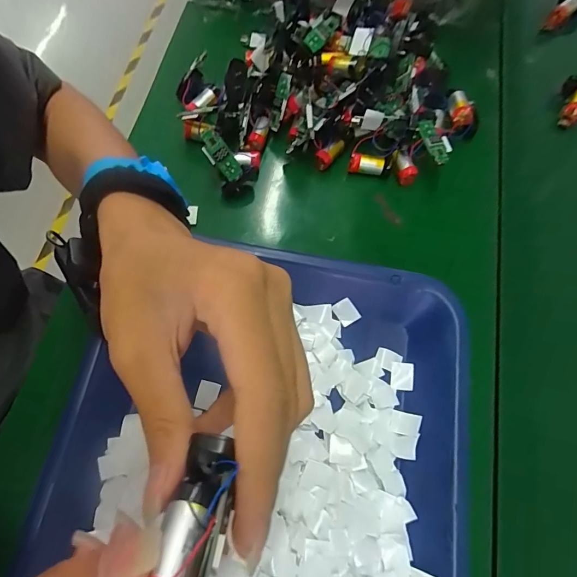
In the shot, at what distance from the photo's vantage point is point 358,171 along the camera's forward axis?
1.174ft

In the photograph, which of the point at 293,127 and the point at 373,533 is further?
the point at 293,127

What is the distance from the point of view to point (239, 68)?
1.116 ft

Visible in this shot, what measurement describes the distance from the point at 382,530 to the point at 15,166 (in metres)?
0.37

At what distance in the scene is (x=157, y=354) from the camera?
138 mm

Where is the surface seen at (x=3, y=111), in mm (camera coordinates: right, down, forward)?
(-193, -119, 249)

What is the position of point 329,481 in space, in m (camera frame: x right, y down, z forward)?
(0.026, 0.126, 0.241)

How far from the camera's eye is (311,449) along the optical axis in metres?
0.25

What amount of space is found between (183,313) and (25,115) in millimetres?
236

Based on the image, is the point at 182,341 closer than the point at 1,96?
Yes

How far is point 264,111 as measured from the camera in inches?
13.91

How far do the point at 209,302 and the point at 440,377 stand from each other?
250 mm

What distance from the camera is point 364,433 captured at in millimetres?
262

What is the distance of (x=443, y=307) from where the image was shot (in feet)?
0.93

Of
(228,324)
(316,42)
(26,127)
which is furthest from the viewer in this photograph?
(316,42)

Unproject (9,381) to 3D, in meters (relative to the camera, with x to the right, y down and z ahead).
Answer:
(-0.236, 0.078, 0.293)

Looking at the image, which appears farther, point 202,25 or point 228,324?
point 202,25

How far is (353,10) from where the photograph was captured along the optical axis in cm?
37.2

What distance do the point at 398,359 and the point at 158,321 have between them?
204mm

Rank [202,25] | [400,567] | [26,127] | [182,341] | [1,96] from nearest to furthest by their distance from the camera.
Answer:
[182,341] → [400,567] → [1,96] → [26,127] → [202,25]

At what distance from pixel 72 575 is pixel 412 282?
0.838 feet

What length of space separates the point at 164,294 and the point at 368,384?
0.19 metres

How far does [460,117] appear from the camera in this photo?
14.42 inches
